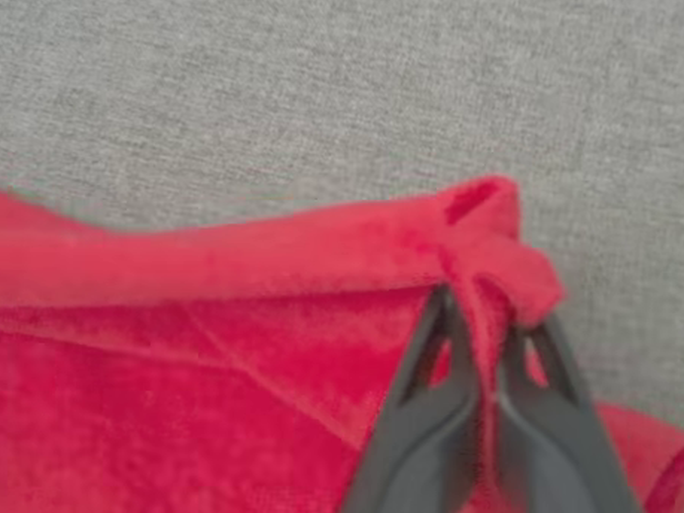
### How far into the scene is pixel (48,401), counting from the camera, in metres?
0.188

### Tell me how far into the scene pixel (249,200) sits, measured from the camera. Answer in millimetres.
188

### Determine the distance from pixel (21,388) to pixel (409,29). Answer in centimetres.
13.2

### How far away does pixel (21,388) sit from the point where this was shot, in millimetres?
191

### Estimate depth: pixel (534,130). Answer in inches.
6.9

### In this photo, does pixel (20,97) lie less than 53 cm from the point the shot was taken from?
yes

